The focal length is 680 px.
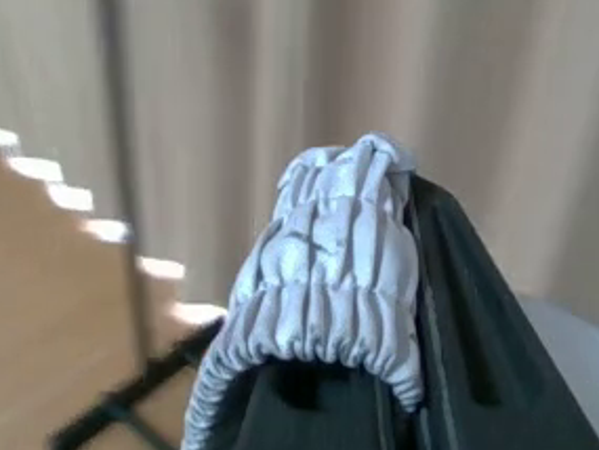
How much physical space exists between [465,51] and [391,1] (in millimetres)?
98

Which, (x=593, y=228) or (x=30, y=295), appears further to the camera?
(x=30, y=295)

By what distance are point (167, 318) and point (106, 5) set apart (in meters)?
0.593

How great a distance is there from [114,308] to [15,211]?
0.381 metres

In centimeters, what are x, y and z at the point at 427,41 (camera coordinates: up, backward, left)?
(20.4, -75.7, -14.3)

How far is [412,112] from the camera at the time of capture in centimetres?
81.2

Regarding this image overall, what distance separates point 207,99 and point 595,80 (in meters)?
0.487

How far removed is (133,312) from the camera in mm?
1314

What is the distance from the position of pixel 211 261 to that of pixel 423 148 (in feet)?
1.523

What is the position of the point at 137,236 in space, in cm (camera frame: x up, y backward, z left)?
(-2.1, -127.6, 29.3)

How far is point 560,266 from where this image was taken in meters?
0.809

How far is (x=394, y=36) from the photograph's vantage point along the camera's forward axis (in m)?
0.765

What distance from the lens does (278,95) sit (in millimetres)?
887

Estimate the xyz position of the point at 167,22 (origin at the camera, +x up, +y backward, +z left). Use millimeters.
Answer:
(263, -902, 170)

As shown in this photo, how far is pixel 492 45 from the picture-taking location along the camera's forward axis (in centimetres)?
67.8

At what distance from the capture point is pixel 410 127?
84.3cm

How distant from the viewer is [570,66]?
0.666 m

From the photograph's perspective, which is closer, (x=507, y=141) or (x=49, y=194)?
(x=507, y=141)

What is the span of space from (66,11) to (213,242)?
0.402 meters

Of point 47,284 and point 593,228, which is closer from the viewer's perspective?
point 593,228

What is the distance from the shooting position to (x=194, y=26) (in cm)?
86.5
